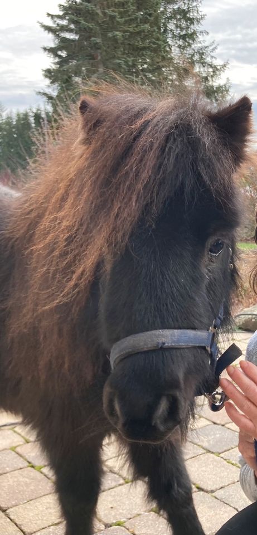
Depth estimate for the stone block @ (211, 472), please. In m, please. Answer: 2.301
